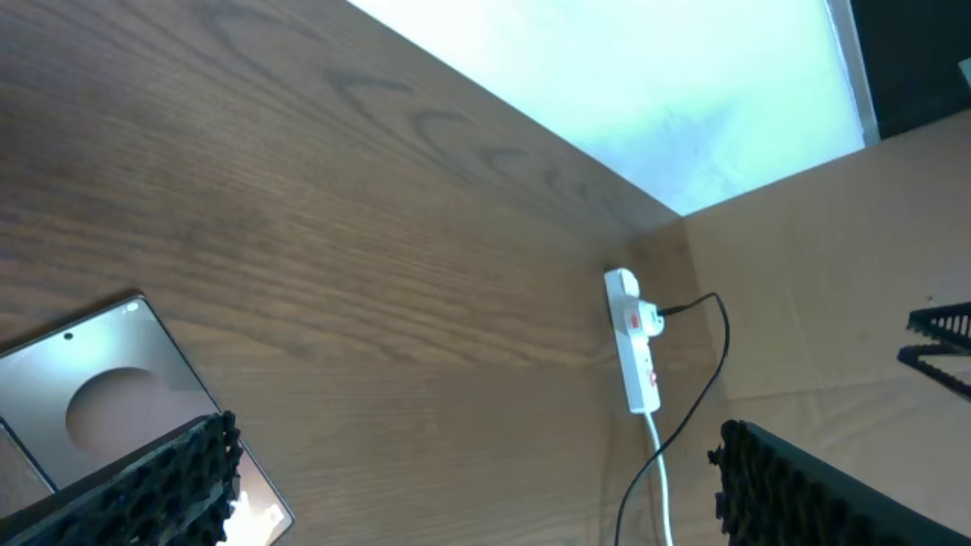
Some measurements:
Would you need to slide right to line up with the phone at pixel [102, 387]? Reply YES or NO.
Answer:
NO
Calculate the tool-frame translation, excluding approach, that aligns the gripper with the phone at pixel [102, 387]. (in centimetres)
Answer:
19.8 to the left and 9.0 down
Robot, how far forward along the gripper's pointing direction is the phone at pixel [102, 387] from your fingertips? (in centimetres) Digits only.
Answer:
12.8
